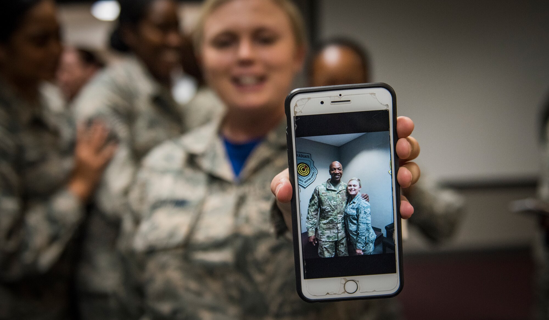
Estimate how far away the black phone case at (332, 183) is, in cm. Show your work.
Endpoints: (339, 84), (350, 299)
True size ≈ 19.4 cm
Size in pixels = sqrt((350 - 339)^2 + (299 - 84)^2) = 215 px
Focal length ≈ 420 px
Distance = focal length * true size / size in pixels = 420 * 19.4 / 215 = 37.9 cm
